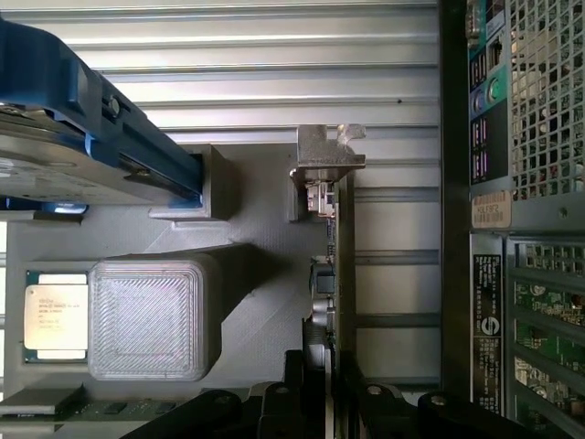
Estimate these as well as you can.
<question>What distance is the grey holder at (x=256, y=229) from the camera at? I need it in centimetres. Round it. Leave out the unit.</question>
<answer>22</answer>
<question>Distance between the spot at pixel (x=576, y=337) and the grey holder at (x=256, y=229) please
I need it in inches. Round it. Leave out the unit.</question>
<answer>7</answer>
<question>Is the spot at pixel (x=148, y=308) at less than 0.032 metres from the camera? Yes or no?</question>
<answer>No</answer>
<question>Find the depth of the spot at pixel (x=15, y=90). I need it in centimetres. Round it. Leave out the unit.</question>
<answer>7</answer>
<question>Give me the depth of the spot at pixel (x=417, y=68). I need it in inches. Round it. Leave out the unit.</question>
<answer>9</answer>
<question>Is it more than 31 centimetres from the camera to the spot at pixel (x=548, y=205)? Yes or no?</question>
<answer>No</answer>
